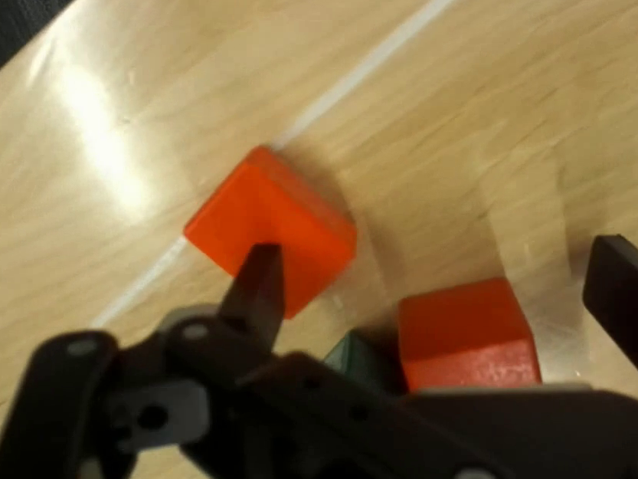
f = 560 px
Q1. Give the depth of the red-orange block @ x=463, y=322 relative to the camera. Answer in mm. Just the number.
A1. 150

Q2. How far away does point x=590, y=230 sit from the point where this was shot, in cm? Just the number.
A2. 15.6

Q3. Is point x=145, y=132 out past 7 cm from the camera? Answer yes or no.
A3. Yes

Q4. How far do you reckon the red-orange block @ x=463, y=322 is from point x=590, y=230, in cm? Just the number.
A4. 4.6

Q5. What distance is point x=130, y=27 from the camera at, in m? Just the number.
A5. 0.158

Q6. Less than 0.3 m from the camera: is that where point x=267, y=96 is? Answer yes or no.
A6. Yes

